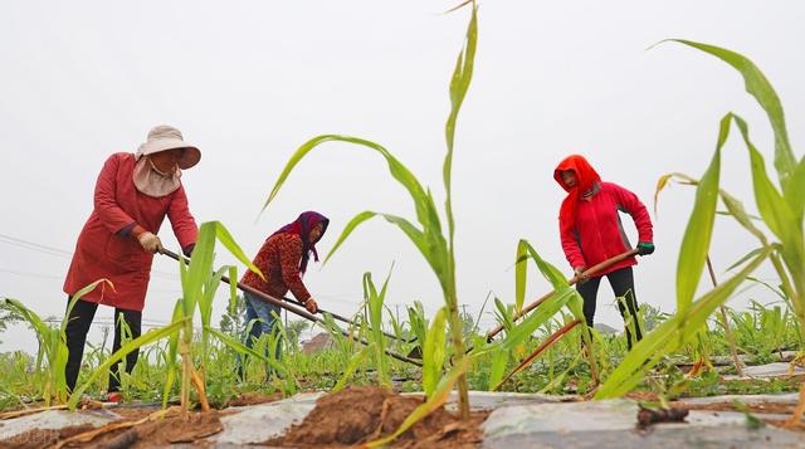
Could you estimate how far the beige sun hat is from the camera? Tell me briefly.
About 465 cm from the camera.
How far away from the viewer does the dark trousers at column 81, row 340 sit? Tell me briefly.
About 441 cm.
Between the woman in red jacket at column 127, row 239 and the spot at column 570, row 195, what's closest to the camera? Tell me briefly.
The woman in red jacket at column 127, row 239 is closer to the camera.
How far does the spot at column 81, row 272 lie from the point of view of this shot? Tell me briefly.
I'd estimate 455 cm.
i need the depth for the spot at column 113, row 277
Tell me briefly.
It's about 460 cm away.
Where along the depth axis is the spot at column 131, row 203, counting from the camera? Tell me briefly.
It's roughly 465 cm from the lens.
